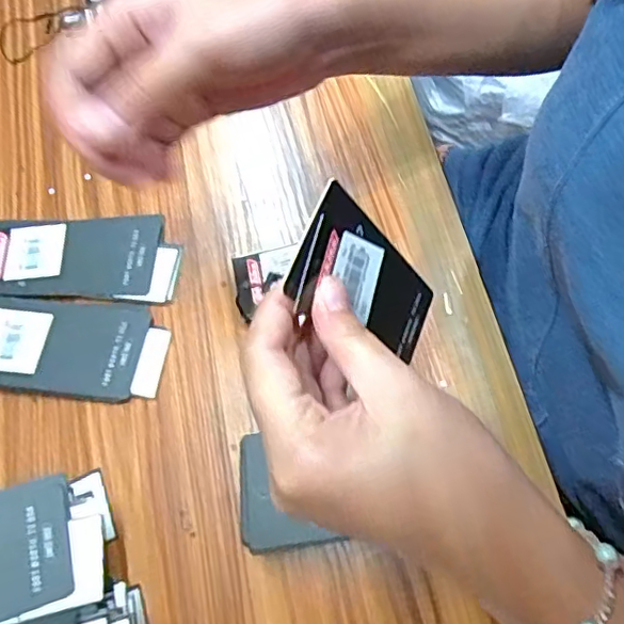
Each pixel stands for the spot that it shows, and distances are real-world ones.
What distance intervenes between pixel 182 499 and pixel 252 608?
0.063 meters

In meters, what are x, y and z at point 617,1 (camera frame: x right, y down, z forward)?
(0.112, -0.114, 0.194)

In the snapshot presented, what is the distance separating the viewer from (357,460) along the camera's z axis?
19.6 cm

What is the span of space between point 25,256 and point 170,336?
106 mm

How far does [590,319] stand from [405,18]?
16.0cm

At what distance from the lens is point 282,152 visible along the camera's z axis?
390 millimetres

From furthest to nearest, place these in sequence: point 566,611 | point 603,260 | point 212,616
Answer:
point 212,616, point 603,260, point 566,611

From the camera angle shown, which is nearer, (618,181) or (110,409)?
(618,181)

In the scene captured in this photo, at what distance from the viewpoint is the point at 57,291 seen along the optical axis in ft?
1.264

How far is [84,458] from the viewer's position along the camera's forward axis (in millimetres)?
360

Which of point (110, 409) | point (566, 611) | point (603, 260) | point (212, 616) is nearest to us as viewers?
point (566, 611)

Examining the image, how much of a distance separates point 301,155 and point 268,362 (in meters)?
0.217

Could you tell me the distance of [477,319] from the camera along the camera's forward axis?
1.134ft

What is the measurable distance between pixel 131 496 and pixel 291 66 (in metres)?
0.240

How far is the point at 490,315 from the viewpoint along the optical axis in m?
0.348

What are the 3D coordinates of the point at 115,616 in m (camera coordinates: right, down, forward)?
(-0.087, 0.135, 0.315)

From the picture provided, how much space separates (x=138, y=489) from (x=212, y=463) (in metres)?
0.041

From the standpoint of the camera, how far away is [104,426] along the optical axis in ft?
1.192

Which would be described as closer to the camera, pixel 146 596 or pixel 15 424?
pixel 146 596

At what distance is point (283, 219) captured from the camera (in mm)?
382

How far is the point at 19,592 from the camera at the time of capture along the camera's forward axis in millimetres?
305

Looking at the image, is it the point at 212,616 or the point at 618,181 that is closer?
the point at 618,181

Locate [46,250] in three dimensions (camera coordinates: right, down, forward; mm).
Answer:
(-160, -42, 389)
